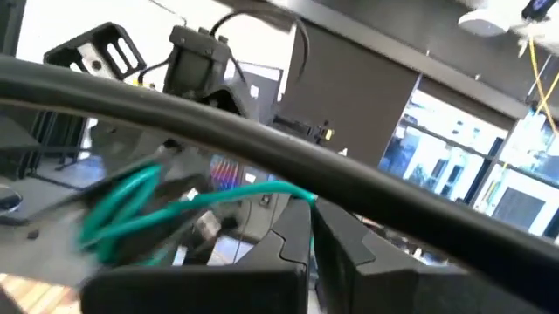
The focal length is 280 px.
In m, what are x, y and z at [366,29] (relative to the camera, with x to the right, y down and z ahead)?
(0.939, -1.486, 3.230)

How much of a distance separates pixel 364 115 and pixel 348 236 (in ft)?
11.477

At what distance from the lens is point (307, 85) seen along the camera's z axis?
323.9 cm

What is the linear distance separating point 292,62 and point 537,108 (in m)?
3.199

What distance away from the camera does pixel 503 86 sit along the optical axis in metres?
3.507

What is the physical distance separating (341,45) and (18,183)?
3.338 meters

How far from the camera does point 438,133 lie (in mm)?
3674

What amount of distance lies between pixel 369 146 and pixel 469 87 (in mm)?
1451

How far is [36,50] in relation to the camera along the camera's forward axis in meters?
2.092

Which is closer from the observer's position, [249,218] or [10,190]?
[249,218]

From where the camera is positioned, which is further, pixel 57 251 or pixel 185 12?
pixel 185 12

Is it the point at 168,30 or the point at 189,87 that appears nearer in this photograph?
the point at 189,87

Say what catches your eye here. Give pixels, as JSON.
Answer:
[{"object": "cord", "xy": [175, 209]}]

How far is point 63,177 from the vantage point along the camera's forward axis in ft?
8.564

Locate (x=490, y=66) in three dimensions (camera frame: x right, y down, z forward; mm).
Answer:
(2532, -1127, 3437)

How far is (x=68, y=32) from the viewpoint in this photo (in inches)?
88.14

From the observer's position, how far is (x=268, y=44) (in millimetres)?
3034

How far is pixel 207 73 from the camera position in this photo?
0.266 meters
